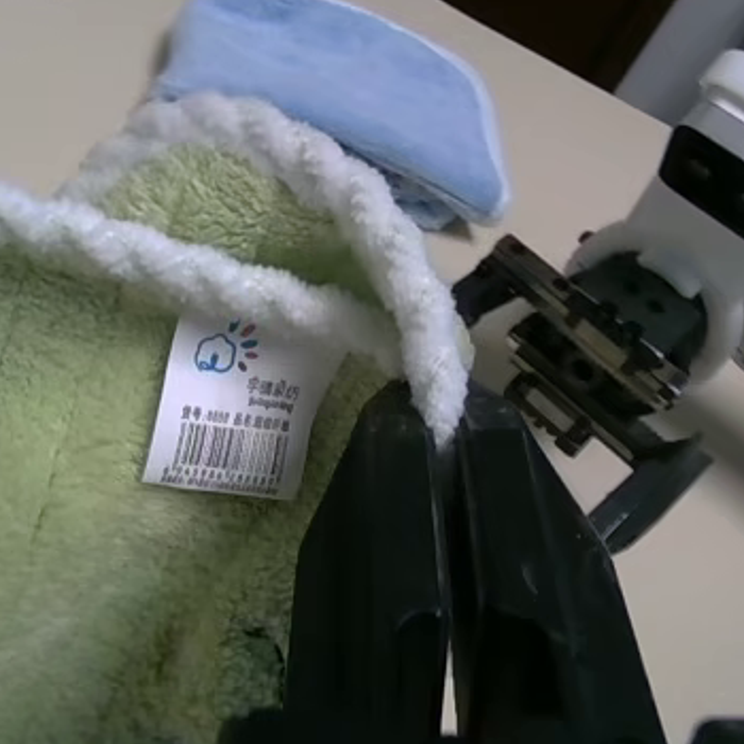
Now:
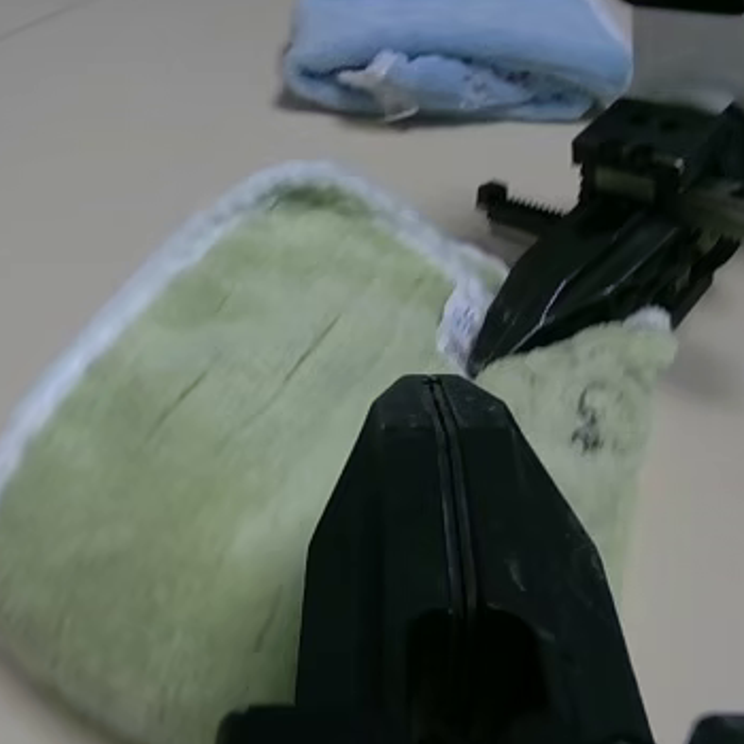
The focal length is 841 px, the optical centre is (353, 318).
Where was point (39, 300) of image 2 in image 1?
out of view
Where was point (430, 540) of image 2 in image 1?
on the gripper
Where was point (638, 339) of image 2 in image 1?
hidden
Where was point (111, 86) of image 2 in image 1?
out of view
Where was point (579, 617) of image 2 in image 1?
on the gripper
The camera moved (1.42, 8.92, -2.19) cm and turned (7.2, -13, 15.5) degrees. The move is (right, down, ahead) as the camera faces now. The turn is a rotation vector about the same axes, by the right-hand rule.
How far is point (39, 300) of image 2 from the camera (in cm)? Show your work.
Same point in image 1: out of view, so can't triangulate
Depth by eye: about 29.6 cm
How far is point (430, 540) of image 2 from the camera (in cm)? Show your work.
Same point in image 1: it moves with the camera, so can't triangulate
Depth by eye: about 8.4 cm
